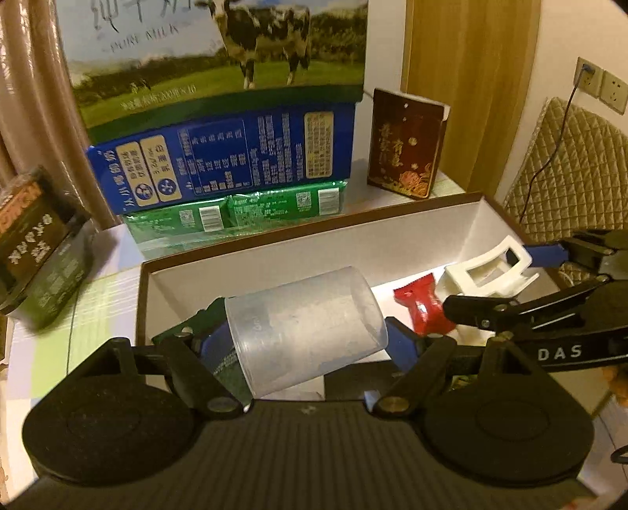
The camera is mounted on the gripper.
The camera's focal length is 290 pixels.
**distance from camera to pixel x=420, y=75 in cm? Format: JSON**
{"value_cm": 43.9}

**How far off is pixel x=518, y=259 from whoever took this picture in cm? Format: JSON**
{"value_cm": 18.3}

**Estimate the distance between the camera and pixel x=332, y=492. [cm] Format: JSON**
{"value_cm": 3.6}

**Please determine how far apart pixel x=420, y=75 and pixel x=518, y=259 are. [cm] Format: JSON**
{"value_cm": 41.7}

**Which one is closer to the lens, pixel x=550, y=252 or pixel x=491, y=183, in this image? Format: JSON**
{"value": "pixel x=550, y=252"}

**Pick the nearer of pixel x=153, y=106 and pixel x=363, y=200. Format: JSON**
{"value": "pixel x=153, y=106"}

**What's the length of the vector from pixel x=363, y=200 to pixel x=153, y=106 in cm? Format: JSON**
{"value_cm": 32.5}

